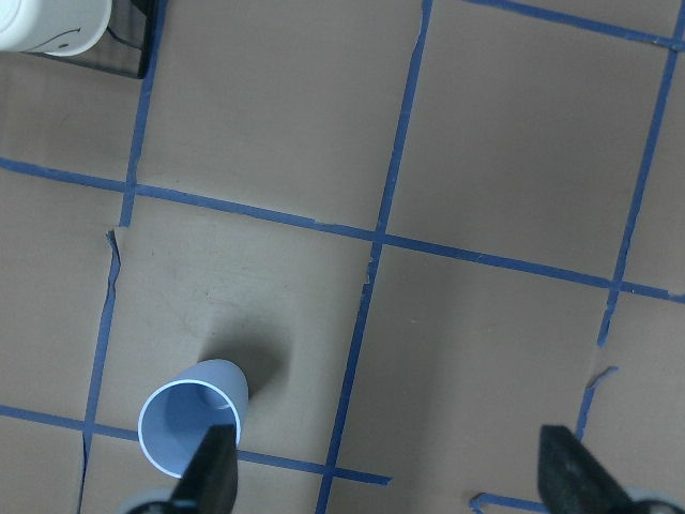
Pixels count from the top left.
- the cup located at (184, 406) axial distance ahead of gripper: 280 millimeters
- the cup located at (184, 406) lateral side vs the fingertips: left
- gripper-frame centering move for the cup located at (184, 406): 161 millimeters left, 109 millimeters down
